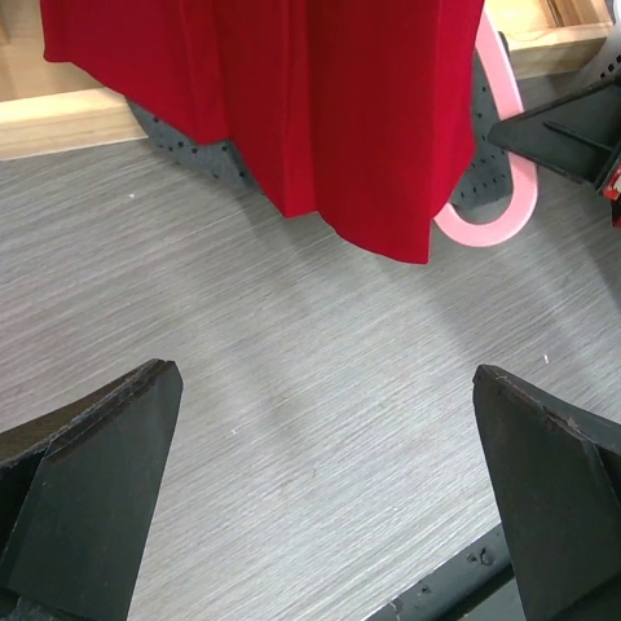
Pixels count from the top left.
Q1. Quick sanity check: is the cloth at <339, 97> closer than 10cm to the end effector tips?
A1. no

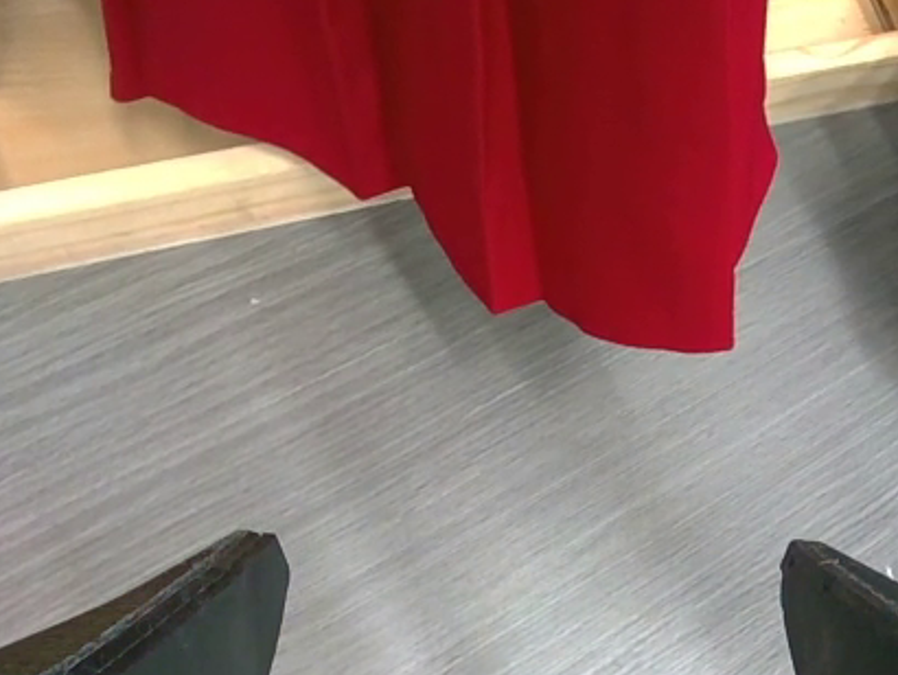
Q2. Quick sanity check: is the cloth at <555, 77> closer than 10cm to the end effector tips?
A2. no

